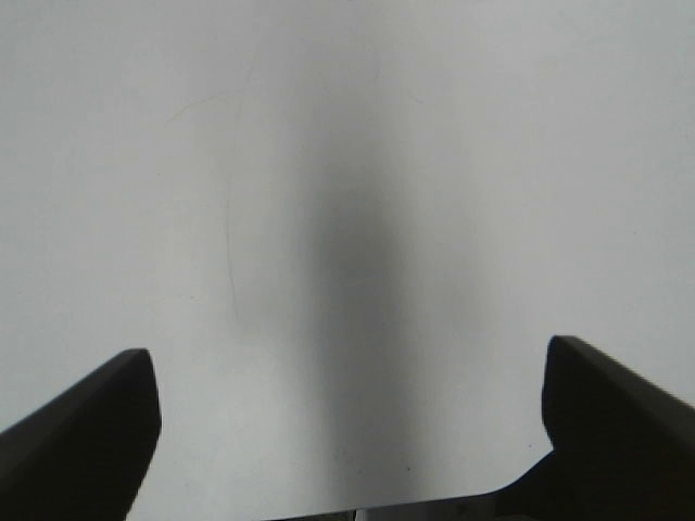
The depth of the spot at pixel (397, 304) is 0.314 meters.
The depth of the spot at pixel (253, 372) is 0.305 meters.
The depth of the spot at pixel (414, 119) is 0.321 meters.
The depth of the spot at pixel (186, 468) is 0.299 meters.
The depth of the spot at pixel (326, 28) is 0.319 meters.
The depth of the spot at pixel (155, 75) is 0.308 meters.
